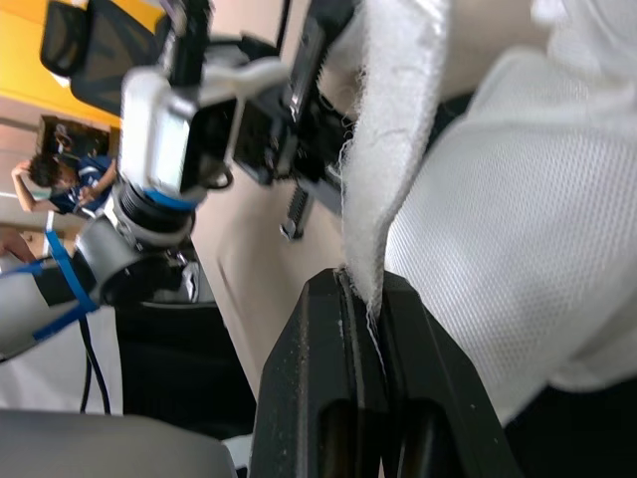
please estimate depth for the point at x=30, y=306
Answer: 0.291 m.
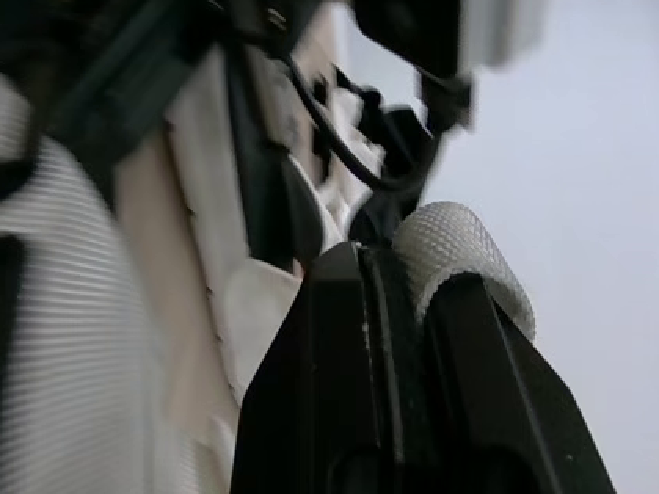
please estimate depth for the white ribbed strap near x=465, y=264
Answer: 0.076 m.
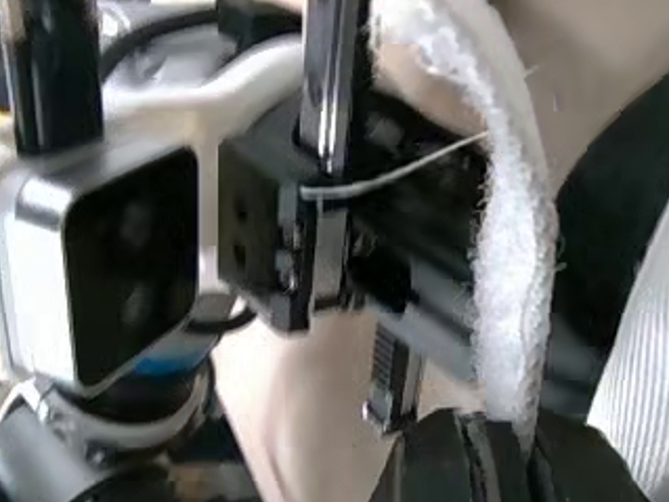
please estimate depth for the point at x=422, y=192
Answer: 0.177 m.
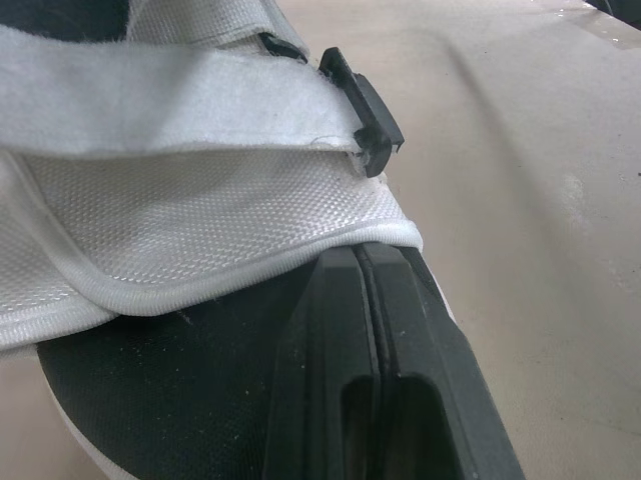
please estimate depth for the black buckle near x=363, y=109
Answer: 0.099 m.
